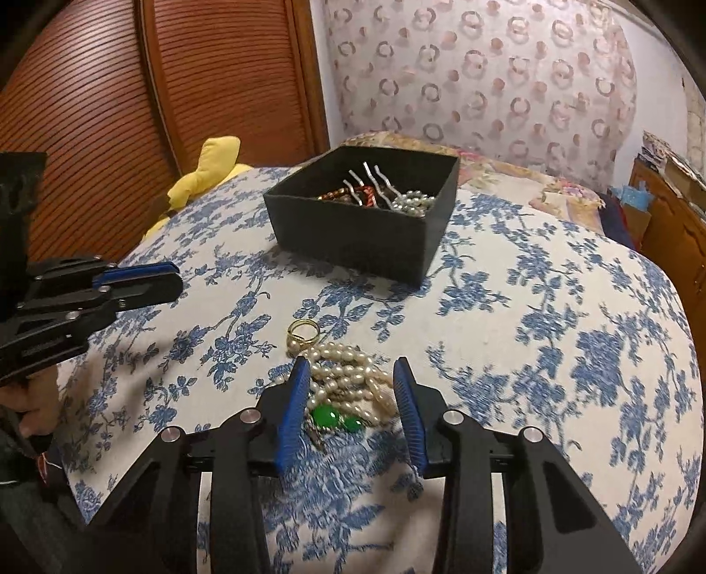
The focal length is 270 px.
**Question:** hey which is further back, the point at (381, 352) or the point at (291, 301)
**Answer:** the point at (291, 301)

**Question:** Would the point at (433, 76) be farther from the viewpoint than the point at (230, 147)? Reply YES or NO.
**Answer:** YES

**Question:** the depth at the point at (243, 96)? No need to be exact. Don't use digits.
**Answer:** seventy-eight centimetres

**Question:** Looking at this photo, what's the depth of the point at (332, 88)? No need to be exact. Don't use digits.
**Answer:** one hundred seventy-five centimetres

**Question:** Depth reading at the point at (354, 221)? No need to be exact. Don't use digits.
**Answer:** seventeen centimetres

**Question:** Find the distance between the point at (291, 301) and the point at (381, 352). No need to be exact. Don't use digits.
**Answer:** eight centimetres

